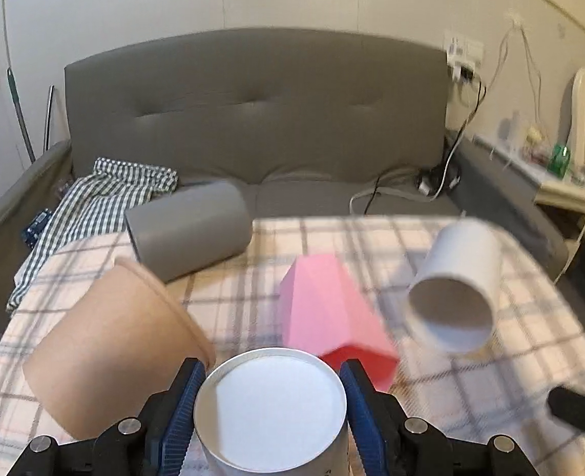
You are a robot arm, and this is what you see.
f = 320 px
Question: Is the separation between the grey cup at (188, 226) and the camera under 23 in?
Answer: yes

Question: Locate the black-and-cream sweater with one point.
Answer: not visible

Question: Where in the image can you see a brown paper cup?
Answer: (114, 345)

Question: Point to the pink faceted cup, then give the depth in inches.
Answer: (334, 319), 6.1 in

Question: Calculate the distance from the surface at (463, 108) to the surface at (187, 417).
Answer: about 47.3 in

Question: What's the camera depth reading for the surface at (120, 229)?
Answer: about 23.5 in

